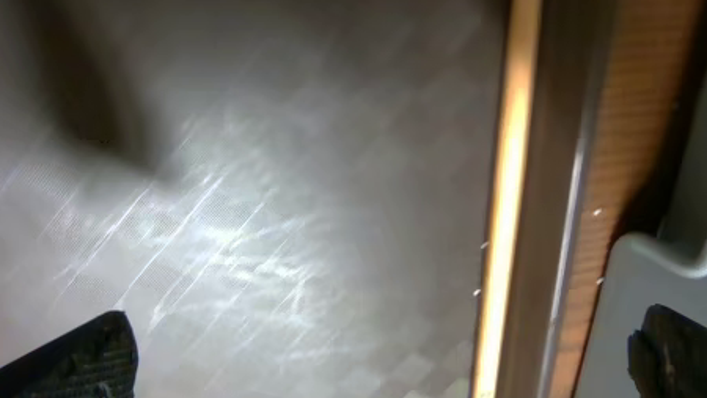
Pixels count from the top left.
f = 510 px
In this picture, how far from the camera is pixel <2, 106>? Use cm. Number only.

11.4

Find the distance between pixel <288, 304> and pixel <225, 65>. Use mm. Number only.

73

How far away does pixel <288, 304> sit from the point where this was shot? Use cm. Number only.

15.6

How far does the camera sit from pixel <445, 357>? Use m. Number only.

0.181

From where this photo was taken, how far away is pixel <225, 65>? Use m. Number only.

0.120

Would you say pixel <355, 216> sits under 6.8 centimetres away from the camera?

no

